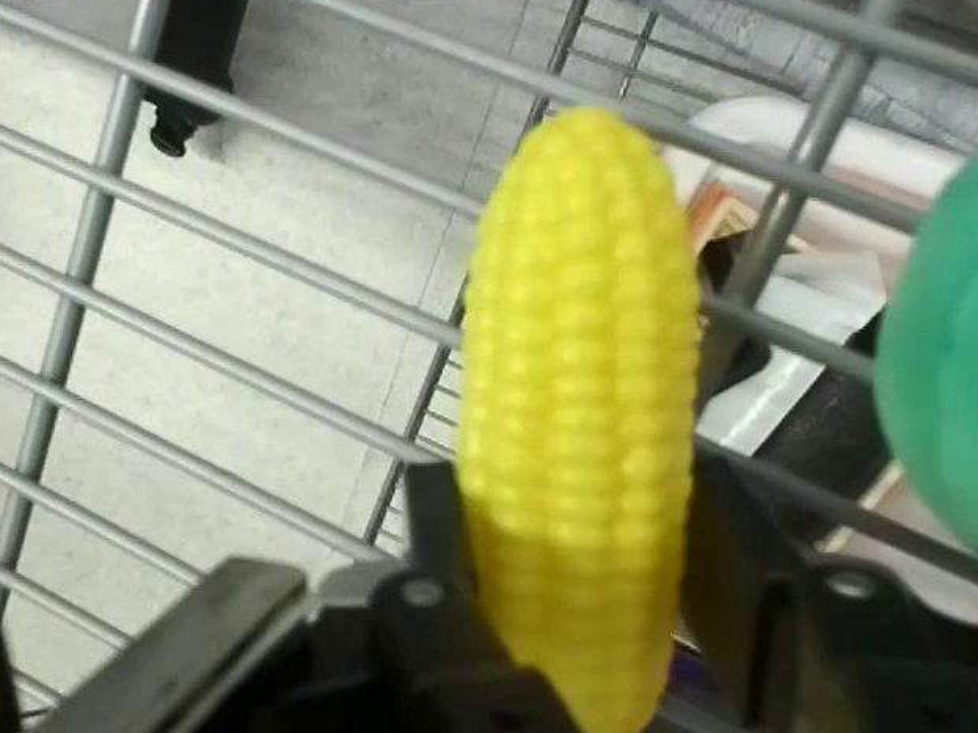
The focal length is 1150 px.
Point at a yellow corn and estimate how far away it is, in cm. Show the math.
Location: (580, 328)
Opposite edges: (460, 427), (689, 439)
Size in pixels = sqrt((689 - 460)^2 + (439 - 427)^2) = 229 px
True size ≈ 3.1 cm
Distance = focal length * true size / size in pixels = 1150 * 3.1 / 229 = 15.6 cm
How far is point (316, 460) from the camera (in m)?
1.027
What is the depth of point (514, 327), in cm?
15.3
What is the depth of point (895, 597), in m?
0.126
